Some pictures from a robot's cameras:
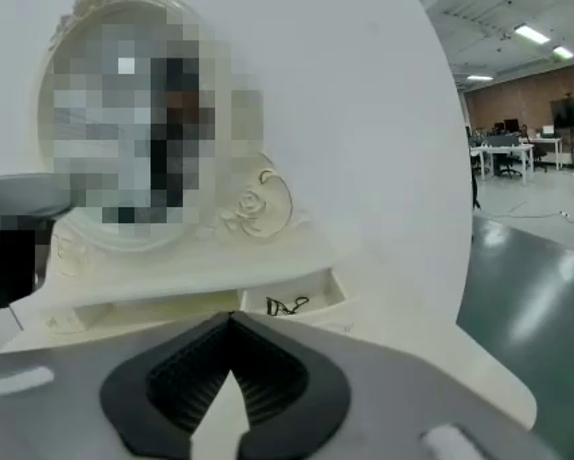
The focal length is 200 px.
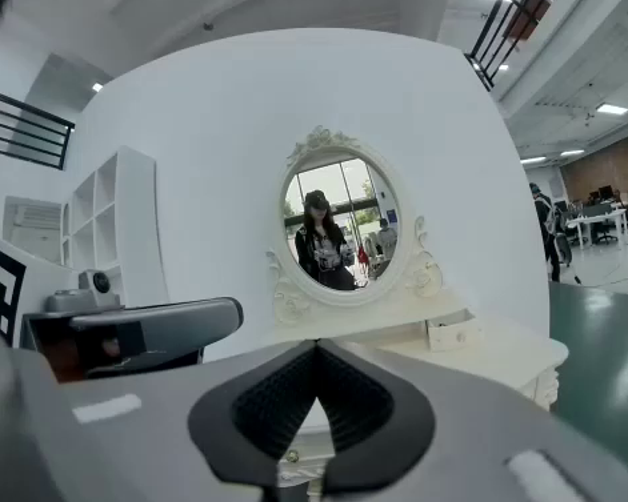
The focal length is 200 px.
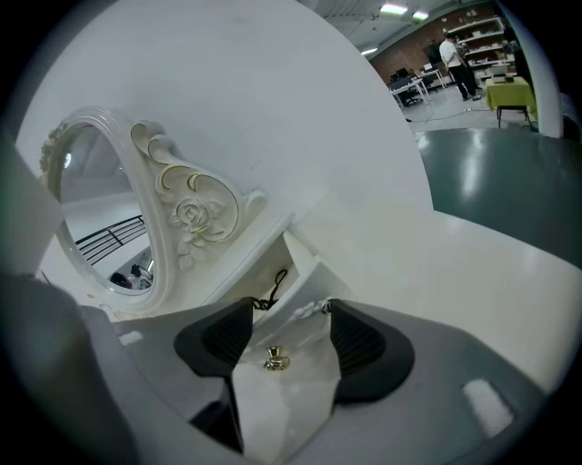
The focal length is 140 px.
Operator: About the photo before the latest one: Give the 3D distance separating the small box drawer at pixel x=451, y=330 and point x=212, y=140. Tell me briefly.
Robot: About 126.7cm.
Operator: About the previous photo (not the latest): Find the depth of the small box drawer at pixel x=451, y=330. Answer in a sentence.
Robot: The camera is 50.0cm from the small box drawer at pixel x=451, y=330.
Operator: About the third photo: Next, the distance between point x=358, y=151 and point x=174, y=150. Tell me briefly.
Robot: ~43.1cm
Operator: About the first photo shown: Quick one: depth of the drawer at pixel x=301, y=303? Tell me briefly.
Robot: Looks like 33.8cm.
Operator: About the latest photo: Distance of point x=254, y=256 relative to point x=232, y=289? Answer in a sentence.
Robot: It comes to 6.6cm.
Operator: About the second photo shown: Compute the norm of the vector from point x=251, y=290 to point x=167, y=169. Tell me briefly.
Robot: 86.2cm
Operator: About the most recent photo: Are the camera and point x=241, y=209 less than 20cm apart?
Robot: no
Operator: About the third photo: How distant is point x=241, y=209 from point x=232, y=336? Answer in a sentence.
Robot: I'd say 22.8cm.
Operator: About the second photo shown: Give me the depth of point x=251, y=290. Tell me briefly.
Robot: 83.1cm or so.
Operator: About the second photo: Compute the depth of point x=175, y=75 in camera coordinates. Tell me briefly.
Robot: 97.5cm or so.
